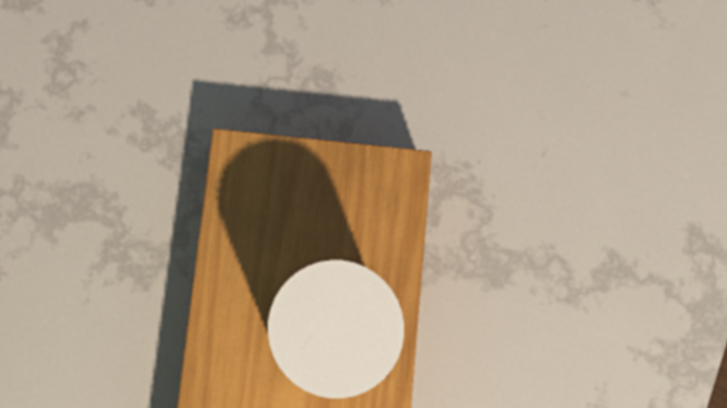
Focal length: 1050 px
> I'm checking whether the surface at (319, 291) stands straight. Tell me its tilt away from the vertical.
90°
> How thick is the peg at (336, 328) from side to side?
4.2 centimeters
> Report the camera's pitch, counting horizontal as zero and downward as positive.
80°
